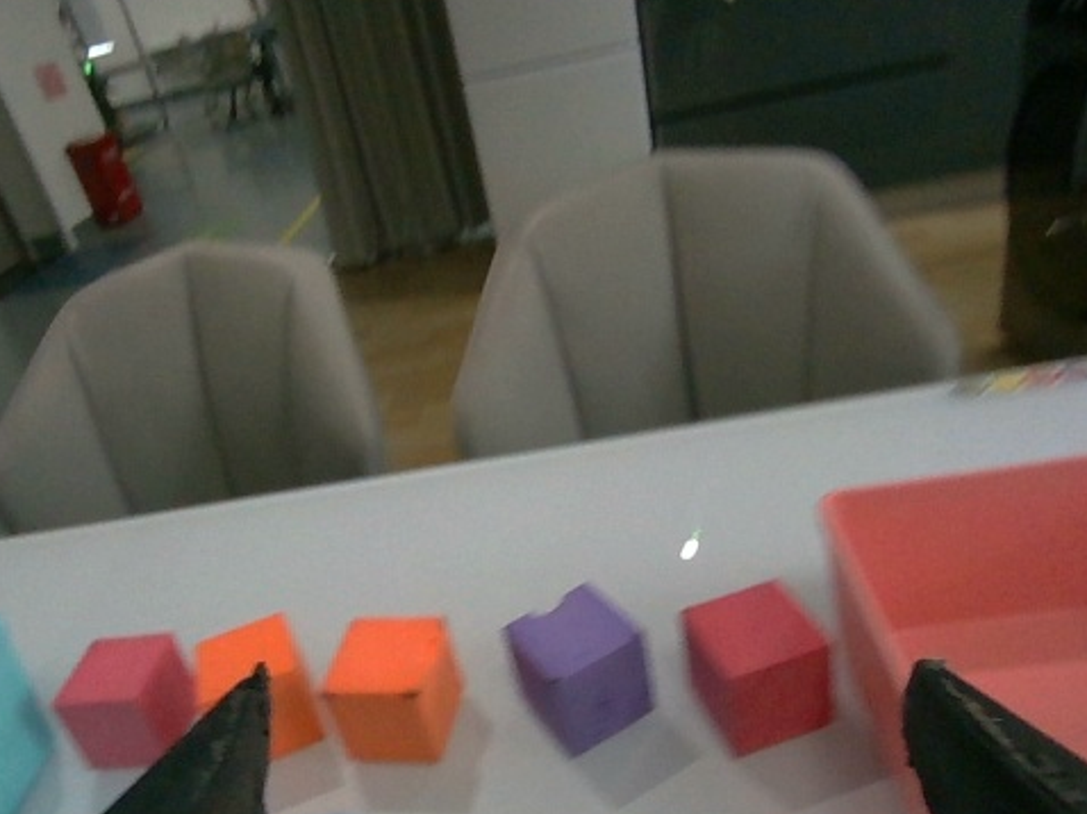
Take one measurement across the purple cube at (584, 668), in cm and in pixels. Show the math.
Real span: about 7.7 cm
Edge pixels: (554, 610), (618, 731)
Apparent span = sqrt((618 - 554)^2 + (731 - 610)^2) = 137 px
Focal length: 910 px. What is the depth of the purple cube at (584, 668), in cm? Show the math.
Depth = focal length * real span / apparent span = 910 * 7.7 / 137 = 51.1 cm
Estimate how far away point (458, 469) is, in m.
0.800
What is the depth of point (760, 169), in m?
0.912
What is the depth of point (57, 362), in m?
1.001
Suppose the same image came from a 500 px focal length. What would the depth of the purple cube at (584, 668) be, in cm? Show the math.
Depth = focal length * real span / apparent span = 500 * 7.7 / 137 = 28.1 cm
